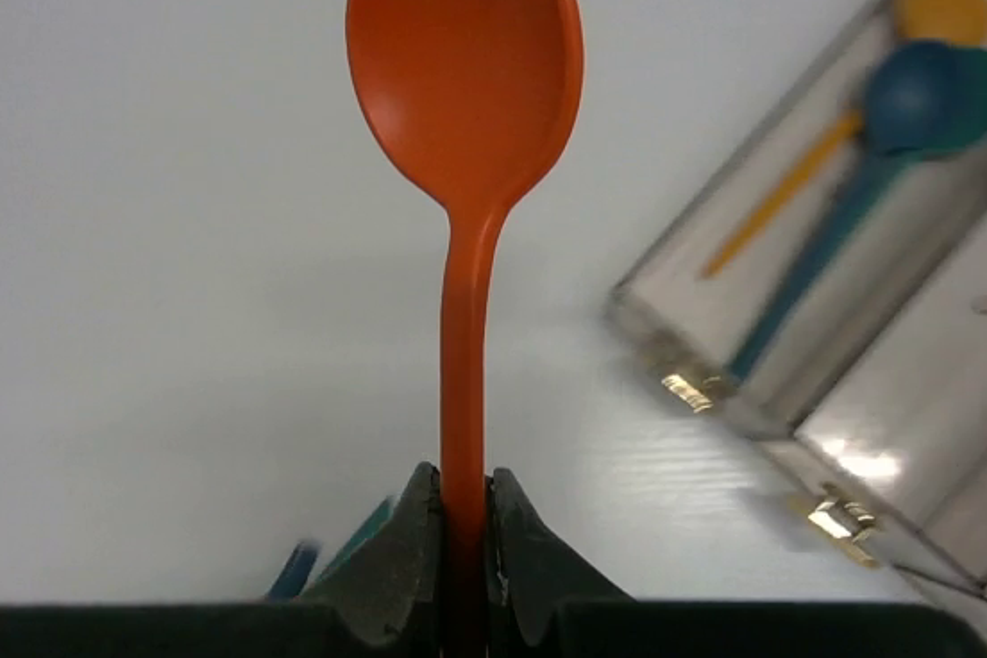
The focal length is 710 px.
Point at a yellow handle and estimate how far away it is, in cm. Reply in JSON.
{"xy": [848, 126], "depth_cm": 30.6}
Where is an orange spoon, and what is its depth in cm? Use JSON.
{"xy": [462, 25], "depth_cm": 11.1}
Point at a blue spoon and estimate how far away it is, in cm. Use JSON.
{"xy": [936, 97], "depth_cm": 29.2}
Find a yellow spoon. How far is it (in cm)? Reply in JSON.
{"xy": [948, 8], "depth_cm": 29.7}
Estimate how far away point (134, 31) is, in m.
0.35
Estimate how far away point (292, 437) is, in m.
0.32
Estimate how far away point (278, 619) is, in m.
0.03
